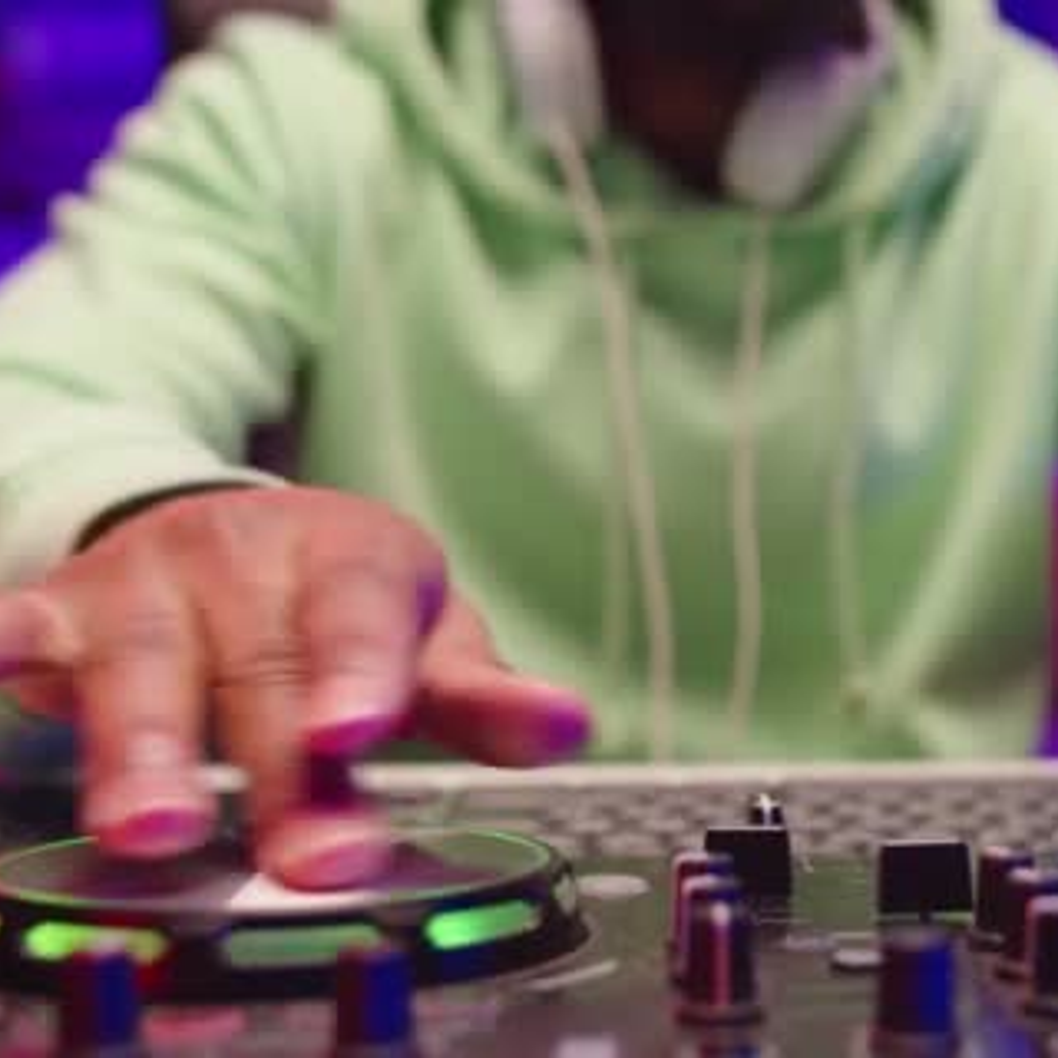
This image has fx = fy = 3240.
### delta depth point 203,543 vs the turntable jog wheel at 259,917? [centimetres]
about 17.9 centimetres

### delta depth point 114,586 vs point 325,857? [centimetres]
about 13.9 centimetres

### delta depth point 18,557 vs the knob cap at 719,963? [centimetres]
about 29.9 centimetres

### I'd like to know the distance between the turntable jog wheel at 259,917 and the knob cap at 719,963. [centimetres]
about 9.0 centimetres

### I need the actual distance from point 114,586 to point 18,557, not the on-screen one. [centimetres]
about 13.5 centimetres

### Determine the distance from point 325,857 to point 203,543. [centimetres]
about 17.7 centimetres

